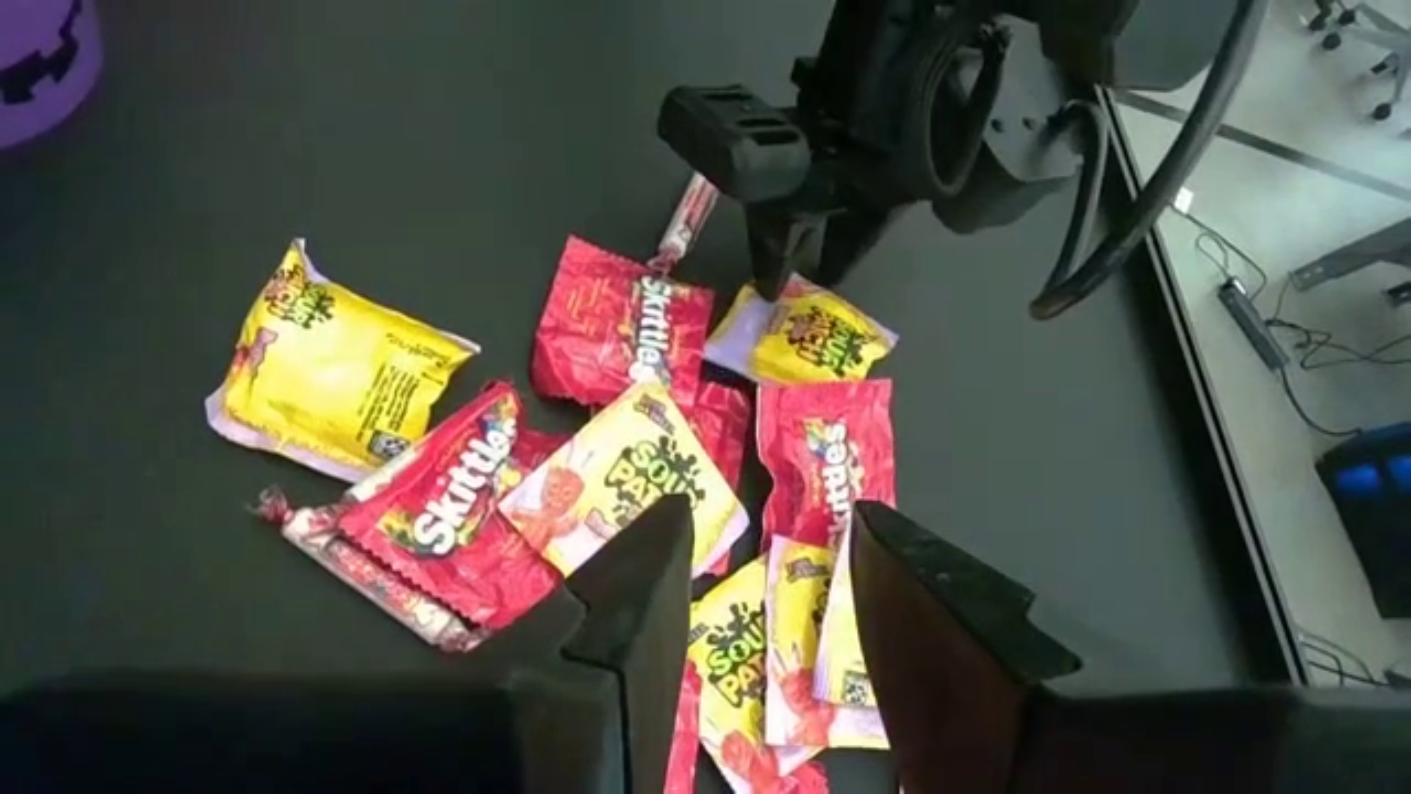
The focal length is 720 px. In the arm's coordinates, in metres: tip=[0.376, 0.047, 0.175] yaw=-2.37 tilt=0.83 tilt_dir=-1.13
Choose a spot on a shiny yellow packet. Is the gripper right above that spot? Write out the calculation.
Shiny yellow packet: pixel (728, 614)
Where the gripper would land: (576, 633)
Error right in the image ≈ 0.059 m
Error up in the image ≈ 0.009 m
Image right, in the arm's axes = (cos(yaw), sin(yaw)) = (cos(-2.37), sin(-2.37)) = (-0.717, -0.697)
Image up, in the arm's axes = (-sin(yaw), cos(yaw)) = (0.697, -0.717)
Move = error right · image right + error up · image up = 0.059 · (-0.717, -0.697) + 0.009 · (0.697, -0.717) = (-0.036, -0.048) m
New position = tip + move = (0.376, 0.047) + (-0.036, -0.048) = (0.340, -0.001) m
Distance to move = √((-0.036)² + (-0.048)²) = 0.060 m
Lined up (within 0.02 m)? 0.060 ≥ 0.02, so no
